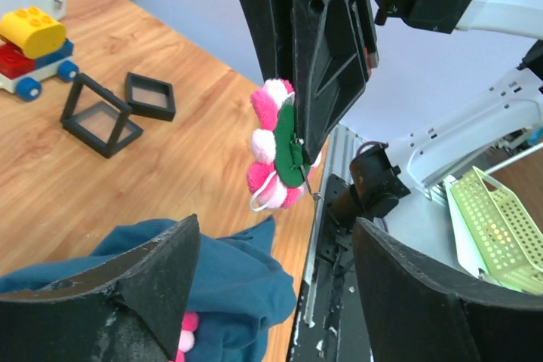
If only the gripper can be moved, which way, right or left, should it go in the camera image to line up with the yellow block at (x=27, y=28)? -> Left
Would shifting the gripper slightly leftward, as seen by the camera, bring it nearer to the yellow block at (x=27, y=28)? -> Yes
